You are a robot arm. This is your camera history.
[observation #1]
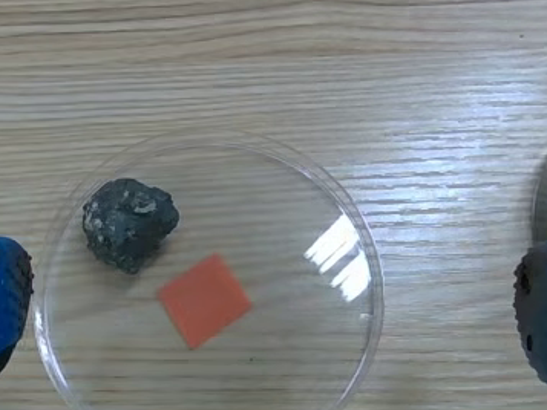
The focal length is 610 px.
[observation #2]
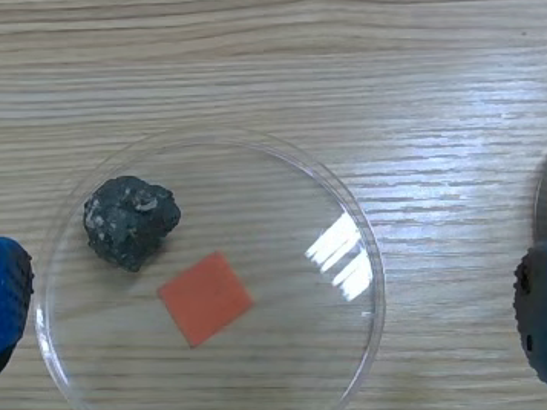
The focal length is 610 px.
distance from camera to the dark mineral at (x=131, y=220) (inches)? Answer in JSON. {"value_in": 6.0}
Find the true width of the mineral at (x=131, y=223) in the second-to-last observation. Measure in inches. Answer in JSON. {"value_in": 0.9}
